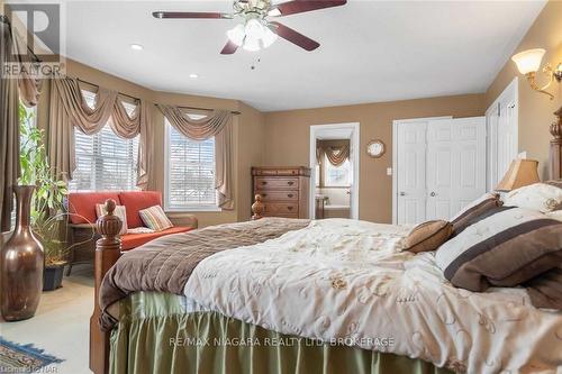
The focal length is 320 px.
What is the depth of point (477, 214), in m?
1.87
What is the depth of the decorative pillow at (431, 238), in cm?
164.8
